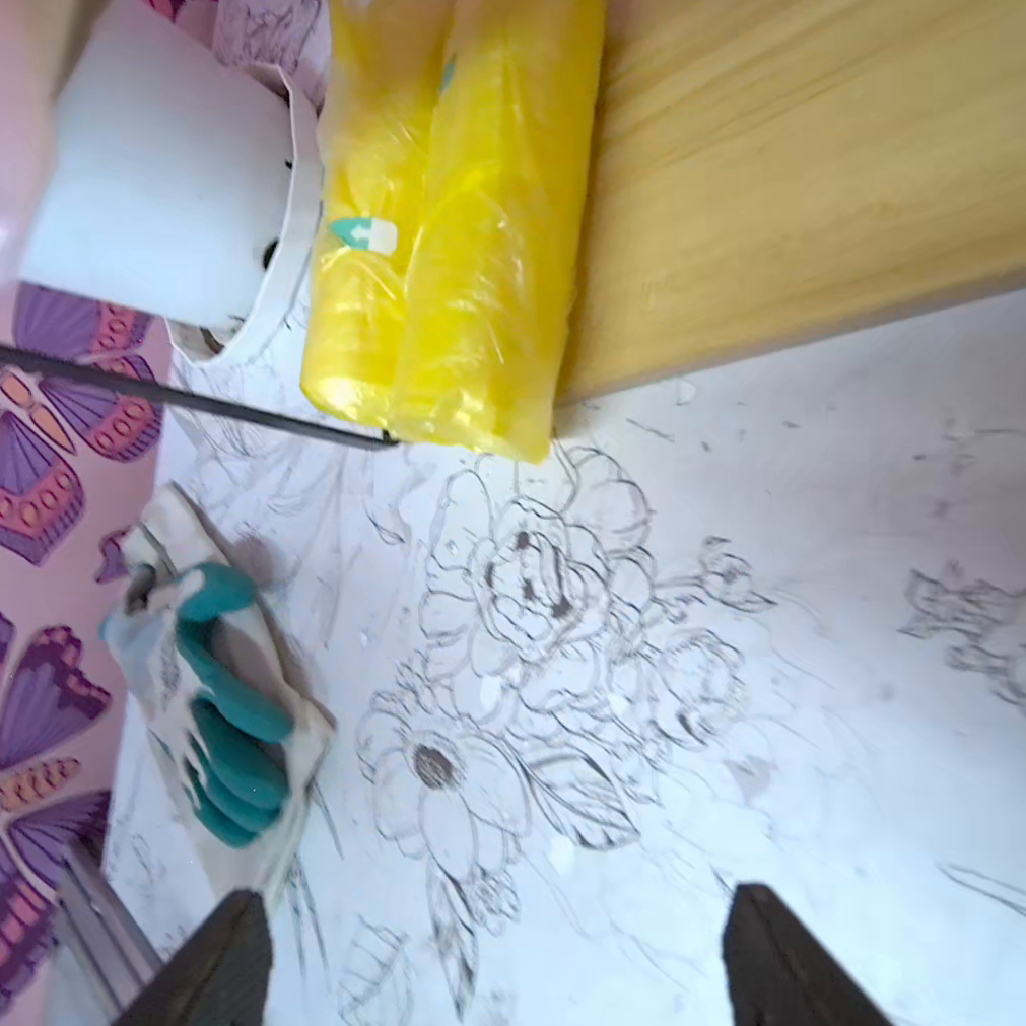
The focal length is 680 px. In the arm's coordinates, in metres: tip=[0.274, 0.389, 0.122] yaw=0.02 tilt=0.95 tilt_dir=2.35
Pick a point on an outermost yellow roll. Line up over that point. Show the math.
Outermost yellow roll: at (494, 261)
Going straight down, the gripper lands at: (802, 810)
Error right in the picture ≈ -0.052 m
Error up in the picture ≈ 0.137 m
Picture right, in the arm's axes = (cos(yaw), sin(yaw)) = (cos(0.02), sin(0.02)) = (1.000, 0.020)
Picture up, in the arm's axes = (-sin(yaw), cos(yaw)) = (-0.020, 1.000)
Move = error right × picture right + error up × picture up = -0.052 × (1.000, 0.020) + 0.137 × (-0.020, 1.000) = (-0.055, 0.136) m
Goal = tip + move = (0.274, 0.389) + (-0.055, 0.136) = (0.219, 0.525) m
Length of the move = √((-0.055)² + 0.136²) = 0.147 m
Lined up to begin with (within 0.02 m)? 0.147 ≥ 0.02, so no
